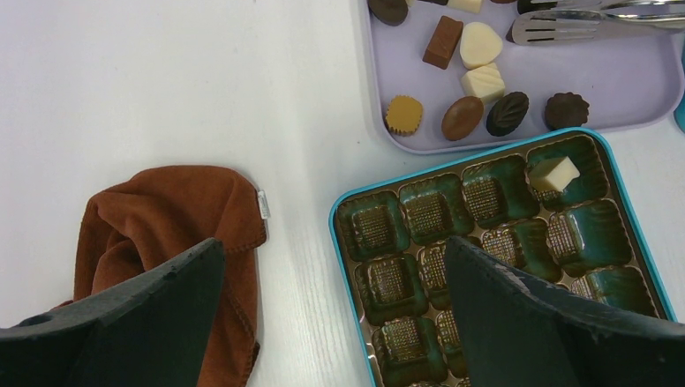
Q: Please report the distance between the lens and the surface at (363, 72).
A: 31.8 cm.
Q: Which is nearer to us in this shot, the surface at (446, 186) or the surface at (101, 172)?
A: The surface at (446, 186).
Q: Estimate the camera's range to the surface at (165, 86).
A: 34.0 cm.
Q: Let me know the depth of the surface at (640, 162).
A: 28.4 cm.
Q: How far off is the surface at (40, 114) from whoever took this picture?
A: 35.4 cm.
